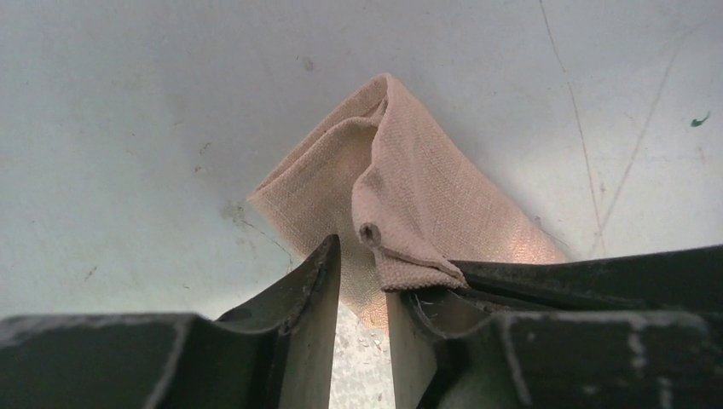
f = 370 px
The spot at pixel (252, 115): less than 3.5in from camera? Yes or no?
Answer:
No.
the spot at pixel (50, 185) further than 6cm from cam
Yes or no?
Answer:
Yes.
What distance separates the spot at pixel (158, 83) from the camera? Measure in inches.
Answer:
5.7in.
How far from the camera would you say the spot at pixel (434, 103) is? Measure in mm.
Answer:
165mm.
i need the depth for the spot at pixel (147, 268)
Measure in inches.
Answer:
6.1in.
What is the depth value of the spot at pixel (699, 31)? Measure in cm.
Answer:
18.3cm.
